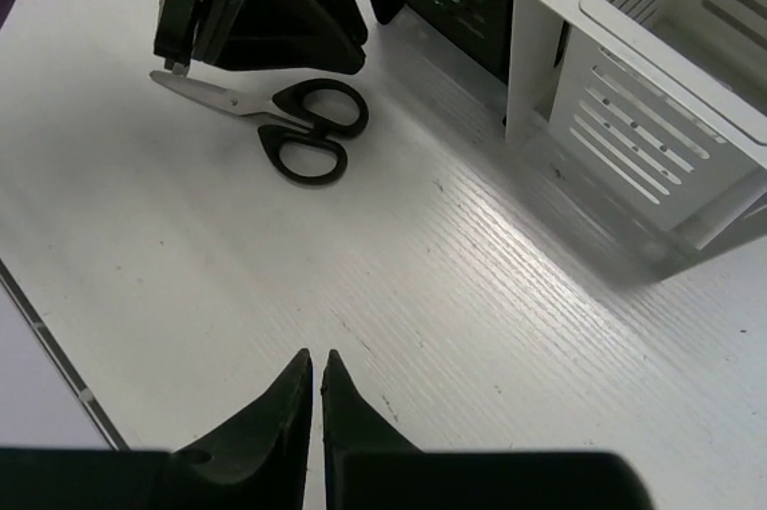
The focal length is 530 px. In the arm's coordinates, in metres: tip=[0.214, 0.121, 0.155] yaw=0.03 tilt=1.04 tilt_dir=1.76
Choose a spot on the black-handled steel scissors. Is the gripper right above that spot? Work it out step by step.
Black-handled steel scissors: at (287, 104)
Where the gripper would land: (397, 366)
Gap right in the picture ≈ -0.062 m
Gap up in the picture ≈ 0.156 m
Picture right, in the arm's axes = (cos(yaw), sin(yaw)) = (cos(0.03), sin(0.03)) = (1.000, 0.030)
Picture up, in the arm's axes = (-sin(yaw), cos(yaw)) = (-0.030, 1.000)
Move = gap right · picture right + gap up · picture up = -0.062 · (1.000, 0.030) + 0.156 · (-0.030, 1.000) = (-0.067, 0.154) m
New position = tip + move = (0.214, 0.121) + (-0.067, 0.154) = (0.147, 0.275) m
Length of the move = √((-0.067)² + 0.154²) = 0.168 m
Lined up (within 0.02 m)? 0.168 ≥ 0.02, so no
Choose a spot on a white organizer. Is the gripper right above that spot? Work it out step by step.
White organizer: at (640, 68)
Where the gripper would land: (397, 366)
Gap right in the picture ≈ 0.092 m
Gap up in the picture ≈ 0.084 m
Picture right, in the arm's axes = (cos(yaw), sin(yaw)) = (cos(0.03), sin(0.03)) = (1.000, 0.030)
Picture up, in the arm's axes = (-sin(yaw), cos(yaw)) = (-0.030, 1.000)
Move = gap right · picture right + gap up · picture up = 0.092 · (1.000, 0.030) + 0.084 · (-0.030, 1.000) = (0.089, 0.087) m
New position = tip + move = (0.214, 0.121) + (0.089, 0.087) = (0.303, 0.208) m
Length of the move = √(0.089² + 0.087²) = 0.124 m
Lined up (within 0.02 m)? 0.124 ≥ 0.02, so no
